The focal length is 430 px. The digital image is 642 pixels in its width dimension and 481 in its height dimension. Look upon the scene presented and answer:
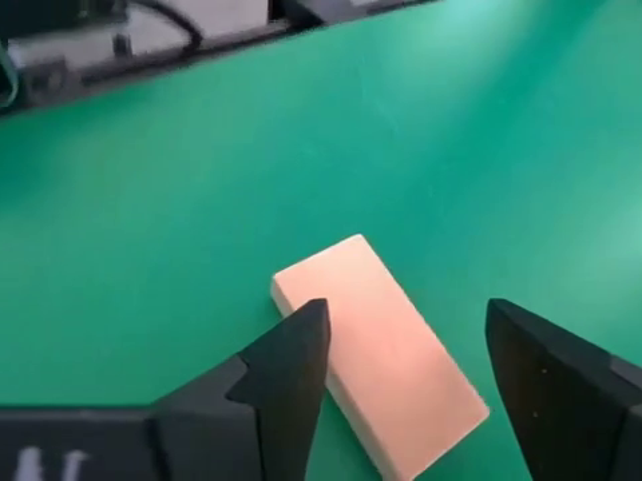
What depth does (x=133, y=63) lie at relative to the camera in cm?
16.6

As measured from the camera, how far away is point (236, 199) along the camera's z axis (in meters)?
0.144

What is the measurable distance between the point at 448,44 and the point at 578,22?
11.1 centimetres

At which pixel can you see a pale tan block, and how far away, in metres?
[381,358], 0.110 metres

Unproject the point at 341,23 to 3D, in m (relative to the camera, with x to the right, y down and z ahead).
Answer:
(0.010, -0.105, 0.206)

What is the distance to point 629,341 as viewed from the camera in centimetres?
14.0

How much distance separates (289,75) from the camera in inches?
7.02

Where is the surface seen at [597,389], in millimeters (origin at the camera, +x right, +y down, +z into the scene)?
(40, 22, 58)

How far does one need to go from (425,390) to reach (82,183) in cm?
11.8

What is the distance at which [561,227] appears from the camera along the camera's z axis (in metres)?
0.162

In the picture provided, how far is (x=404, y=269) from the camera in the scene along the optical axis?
0.466 feet

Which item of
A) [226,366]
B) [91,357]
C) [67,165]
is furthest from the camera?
[67,165]

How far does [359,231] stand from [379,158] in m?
0.036

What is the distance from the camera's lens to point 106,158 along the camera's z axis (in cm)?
14.4

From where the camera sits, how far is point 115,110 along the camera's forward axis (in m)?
0.155

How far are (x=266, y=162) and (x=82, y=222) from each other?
0.060m

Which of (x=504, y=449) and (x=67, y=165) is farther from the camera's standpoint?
(x=67, y=165)
